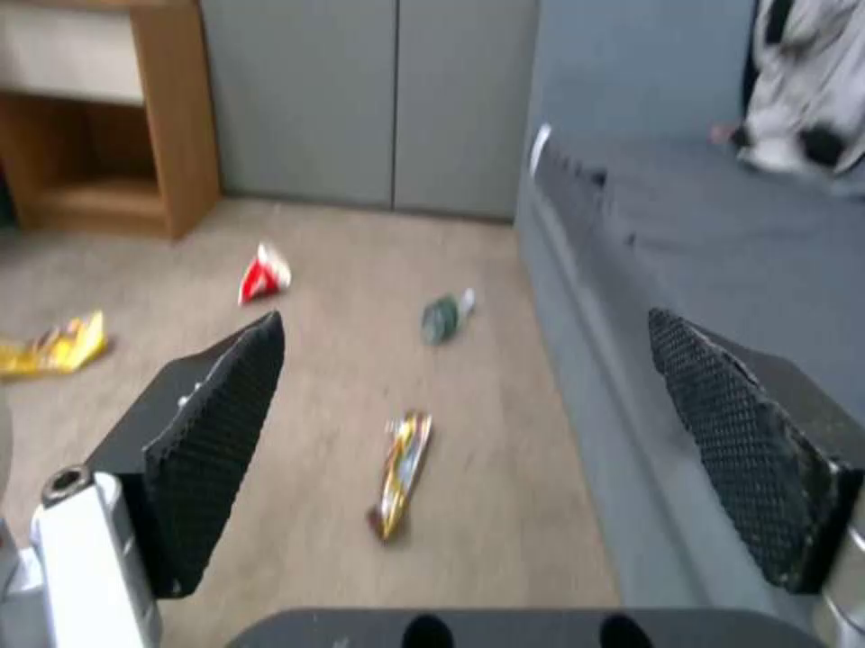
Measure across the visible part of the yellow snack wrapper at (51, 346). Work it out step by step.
Physical size ≈ 7.6 cm
Opposite edges: (47, 331), (59, 372)
Size in pixels = sqrt((59 - 47)^2 + (372 - 331)^2) = 43 px
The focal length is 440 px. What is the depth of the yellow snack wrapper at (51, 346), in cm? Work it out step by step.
Depth = focal length * physical size / size in pixels = 440 * 7.6 / 43 = 77.8 cm
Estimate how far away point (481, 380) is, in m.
0.856
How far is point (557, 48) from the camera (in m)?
1.103
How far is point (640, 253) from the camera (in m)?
0.545
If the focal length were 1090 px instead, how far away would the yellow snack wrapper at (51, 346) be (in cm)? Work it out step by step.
Depth = focal length * physical size / size in pixels = 1090 * 7.6 / 43 = 192.7 cm
